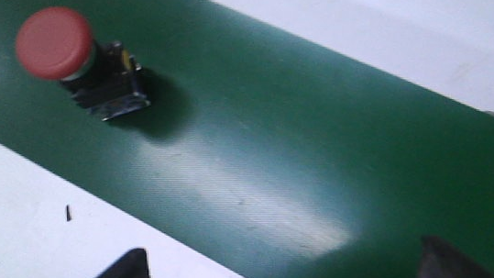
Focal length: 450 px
grip width for the red button at (54, 38) (centimeters): 3.3
the red button at (54, 38) camera distance (centimeters): 19.9
